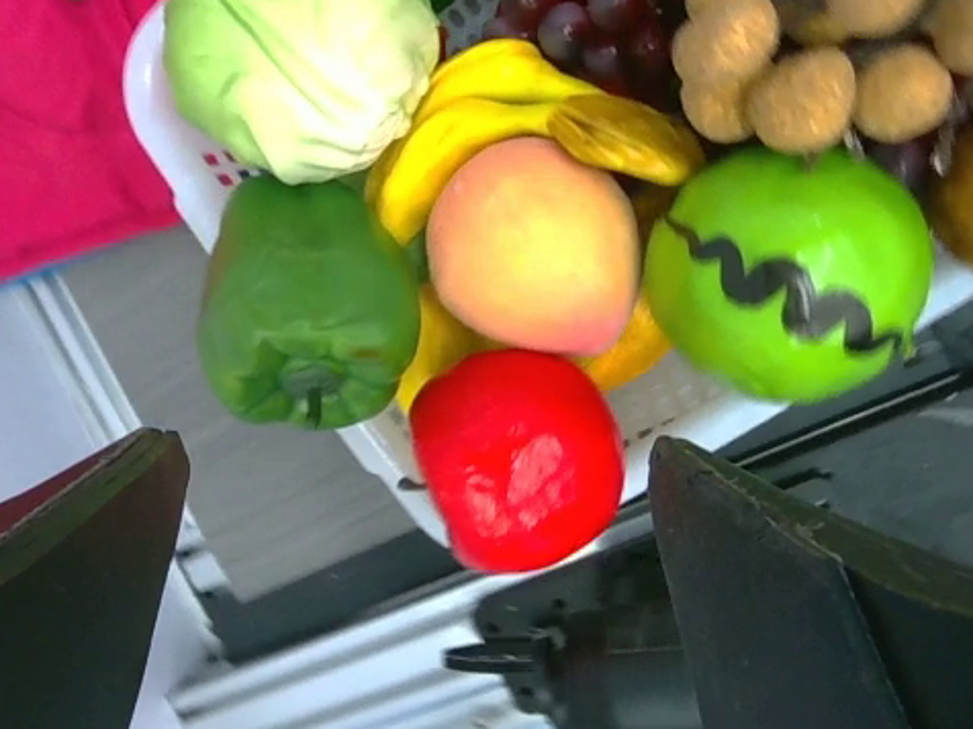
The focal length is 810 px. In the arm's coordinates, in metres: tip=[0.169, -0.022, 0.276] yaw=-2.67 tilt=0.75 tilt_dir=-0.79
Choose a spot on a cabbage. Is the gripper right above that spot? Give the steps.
Cabbage: at (303, 25)
Where the gripper would land: (519, 340)
Error right in the picture ≈ -0.064 m
Error up in the picture ≈ 0.098 m
Picture right, in the arm's axes = (cos(yaw), sin(yaw)) = (cos(-2.67), sin(-2.67)) = (-0.891, -0.454)
Picture up, in the arm's axes = (-sin(yaw), cos(yaw)) = (0.454, -0.891)
Move = error right · picture right + error up · picture up = -0.064 · (-0.891, -0.454) + 0.098 · (0.454, -0.891) = (0.102, -0.058) m
New position = tip + move = (0.169, -0.022) + (0.102, -0.058) = (0.271, -0.080) m
Distance to move = √(0.102² + (-0.058)²) = 0.117 m
Lined up (within 0.02 m)? 0.117 ≥ 0.02, so no
